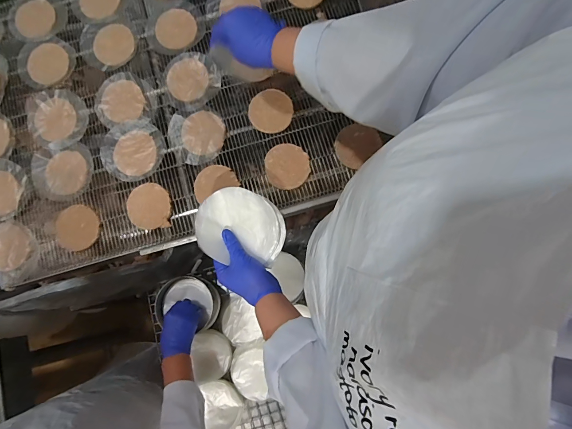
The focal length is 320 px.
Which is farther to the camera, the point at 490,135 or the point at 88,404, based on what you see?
the point at 88,404

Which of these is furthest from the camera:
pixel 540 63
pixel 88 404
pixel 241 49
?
pixel 88 404

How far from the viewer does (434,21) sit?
0.333 metres

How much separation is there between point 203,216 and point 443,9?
0.392m

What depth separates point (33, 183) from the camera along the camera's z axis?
1.988 feet

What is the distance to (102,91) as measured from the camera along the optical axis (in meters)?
0.631

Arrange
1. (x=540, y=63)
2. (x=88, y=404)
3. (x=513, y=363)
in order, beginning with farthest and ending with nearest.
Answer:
(x=88, y=404) > (x=540, y=63) > (x=513, y=363)

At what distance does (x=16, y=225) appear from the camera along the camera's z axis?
1.919ft

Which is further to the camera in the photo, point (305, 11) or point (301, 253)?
point (301, 253)

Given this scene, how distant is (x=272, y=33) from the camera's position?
479mm

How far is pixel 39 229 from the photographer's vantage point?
0.584 meters

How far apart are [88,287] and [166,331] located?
25.3cm

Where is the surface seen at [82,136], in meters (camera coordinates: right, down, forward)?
(-0.404, -0.154, 0.623)

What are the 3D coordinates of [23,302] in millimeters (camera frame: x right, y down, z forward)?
(-637, 214, 739)

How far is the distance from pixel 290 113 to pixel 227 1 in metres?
0.272

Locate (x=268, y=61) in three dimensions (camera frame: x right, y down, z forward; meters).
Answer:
(-0.028, -0.231, 0.496)

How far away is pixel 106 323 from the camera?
1.420 meters

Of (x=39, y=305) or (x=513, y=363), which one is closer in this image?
(x=513, y=363)

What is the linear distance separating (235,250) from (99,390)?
1.627 feet

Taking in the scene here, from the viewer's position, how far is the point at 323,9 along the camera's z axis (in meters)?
0.670

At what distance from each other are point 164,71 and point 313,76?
367 millimetres

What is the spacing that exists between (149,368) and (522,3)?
106.6 cm

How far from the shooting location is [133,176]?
1.962ft
